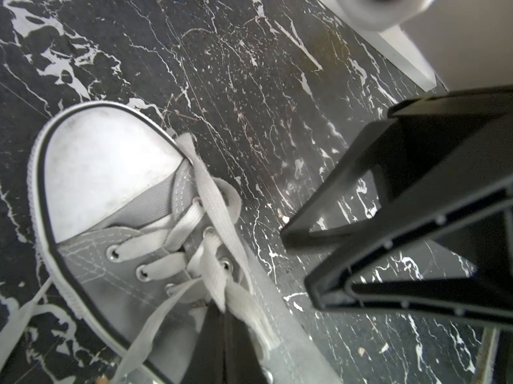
**Which way should the end effector shift to line up with the grey canvas shoe located at (97, 172), left or right?**
left

**Quick one: in the hand's frame, is the grey canvas shoe located at (97, 172) up or down from the tool line, and how far, in cm?**
4.8 up

**How far must I push the gripper forward so the fingertips line up with the grey canvas shoe located at (97, 172), in cm?**
3.1

